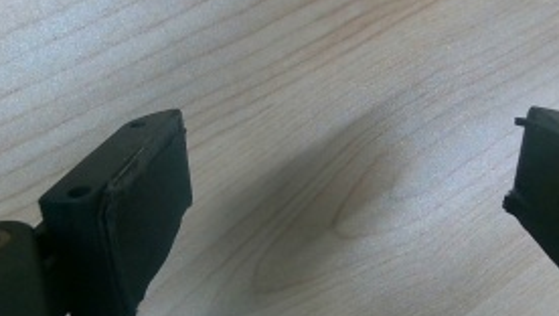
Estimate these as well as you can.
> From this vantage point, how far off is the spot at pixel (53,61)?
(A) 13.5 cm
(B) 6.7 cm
A
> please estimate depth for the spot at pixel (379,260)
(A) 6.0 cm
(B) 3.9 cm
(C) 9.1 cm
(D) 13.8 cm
D
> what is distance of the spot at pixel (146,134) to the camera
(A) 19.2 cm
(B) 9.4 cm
B
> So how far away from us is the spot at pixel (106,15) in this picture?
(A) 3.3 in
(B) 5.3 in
B
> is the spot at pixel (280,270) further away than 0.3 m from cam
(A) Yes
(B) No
B
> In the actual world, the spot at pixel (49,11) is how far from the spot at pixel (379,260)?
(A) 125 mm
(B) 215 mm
A
